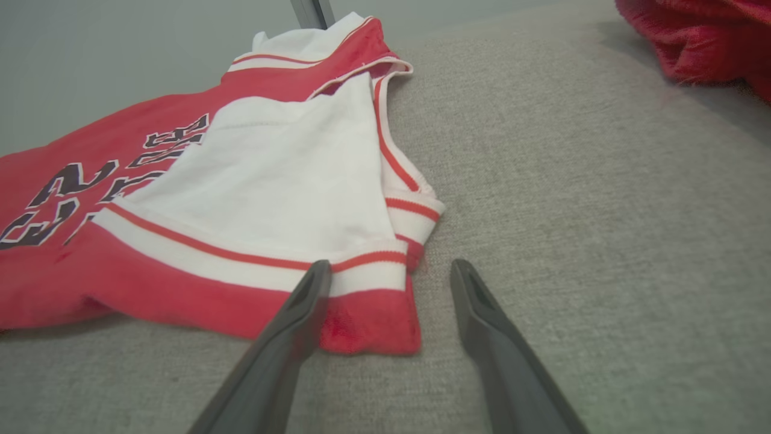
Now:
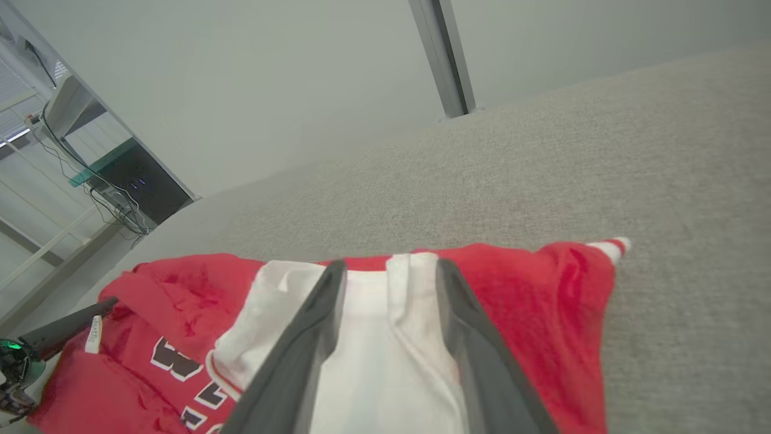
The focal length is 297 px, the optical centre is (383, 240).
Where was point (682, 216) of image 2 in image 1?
[498, 108]
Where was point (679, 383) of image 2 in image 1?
[492, 222]
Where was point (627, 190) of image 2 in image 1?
[459, 95]
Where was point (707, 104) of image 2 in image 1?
[523, 35]
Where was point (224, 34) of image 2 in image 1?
out of view
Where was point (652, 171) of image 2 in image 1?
[479, 80]
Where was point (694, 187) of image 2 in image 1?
[508, 88]
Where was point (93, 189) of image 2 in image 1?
out of view
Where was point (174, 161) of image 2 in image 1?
out of view
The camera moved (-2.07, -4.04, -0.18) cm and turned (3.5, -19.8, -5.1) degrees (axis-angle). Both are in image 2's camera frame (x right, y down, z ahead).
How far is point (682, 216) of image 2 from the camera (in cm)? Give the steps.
Same point in image 1: (498, 108)
Lens distortion: too large to triangulate
Estimated depth ≈ 12.5 cm
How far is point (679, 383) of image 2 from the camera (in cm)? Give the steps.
Same point in image 1: (492, 222)
Lens distortion: too large to triangulate
Estimated depth ≈ 8.8 cm
